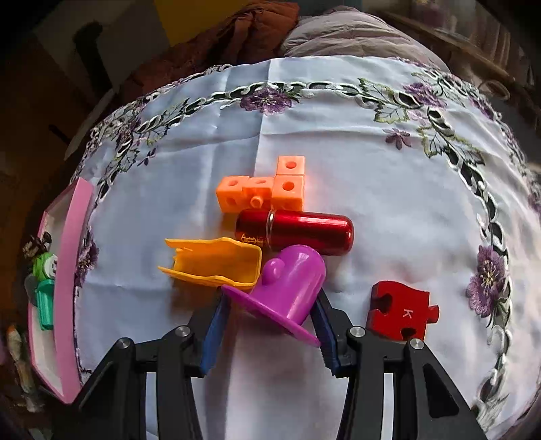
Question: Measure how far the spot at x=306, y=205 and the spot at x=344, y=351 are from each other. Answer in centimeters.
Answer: Measured in 3D, the distance from the spot at x=306, y=205 to the spot at x=344, y=351 is 10.4 centimeters.

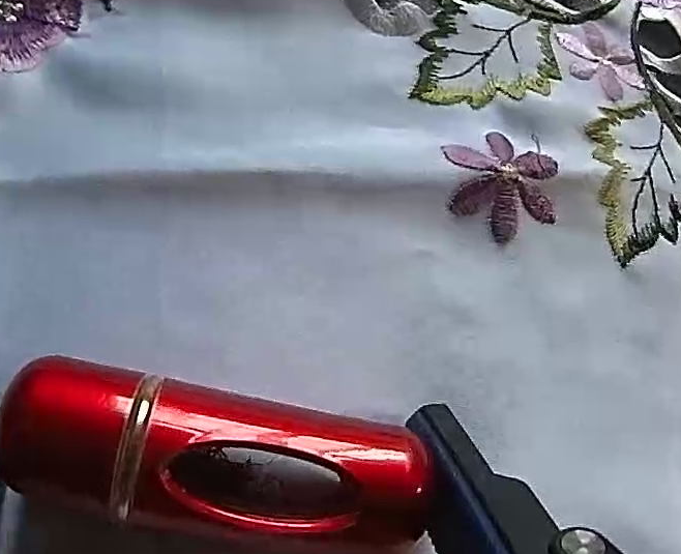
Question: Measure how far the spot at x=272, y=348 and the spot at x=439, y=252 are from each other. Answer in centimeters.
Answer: Measured in 3D, the distance from the spot at x=272, y=348 to the spot at x=439, y=252 is 4.1 centimeters.

